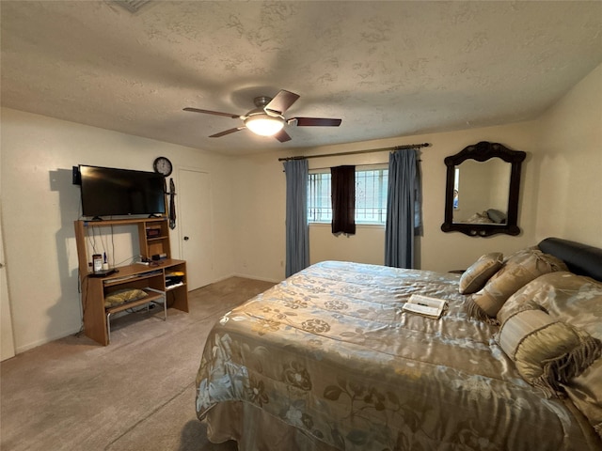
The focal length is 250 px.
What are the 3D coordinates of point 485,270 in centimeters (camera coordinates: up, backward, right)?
(-35, -194, 144)

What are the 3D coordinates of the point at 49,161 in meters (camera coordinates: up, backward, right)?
(0.70, -2.68, -2.72)

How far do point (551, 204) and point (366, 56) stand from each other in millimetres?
2428

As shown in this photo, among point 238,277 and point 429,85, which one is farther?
point 238,277

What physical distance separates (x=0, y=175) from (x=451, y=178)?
4.98 m

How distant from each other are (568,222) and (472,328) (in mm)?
1585

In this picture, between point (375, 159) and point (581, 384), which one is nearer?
point (581, 384)

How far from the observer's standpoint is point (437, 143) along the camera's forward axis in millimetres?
3373

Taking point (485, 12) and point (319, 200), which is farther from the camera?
point (319, 200)

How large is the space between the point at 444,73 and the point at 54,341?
4539 millimetres

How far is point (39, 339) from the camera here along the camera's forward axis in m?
2.65

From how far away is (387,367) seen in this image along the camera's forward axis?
113 cm

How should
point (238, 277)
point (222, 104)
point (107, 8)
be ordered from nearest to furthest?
1. point (107, 8)
2. point (222, 104)
3. point (238, 277)

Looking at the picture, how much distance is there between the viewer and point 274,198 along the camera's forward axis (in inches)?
183

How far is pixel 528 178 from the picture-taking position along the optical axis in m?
2.99

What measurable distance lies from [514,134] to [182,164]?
4623 mm

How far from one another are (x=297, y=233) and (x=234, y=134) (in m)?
1.88

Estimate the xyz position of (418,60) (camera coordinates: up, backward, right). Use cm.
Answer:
(110, -166, 78)

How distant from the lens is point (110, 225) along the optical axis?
3.00m

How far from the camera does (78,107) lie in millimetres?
2396

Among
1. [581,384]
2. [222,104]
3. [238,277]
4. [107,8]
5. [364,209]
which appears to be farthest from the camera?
[238,277]

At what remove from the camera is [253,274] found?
501 cm

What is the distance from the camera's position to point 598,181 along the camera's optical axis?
68.9 inches
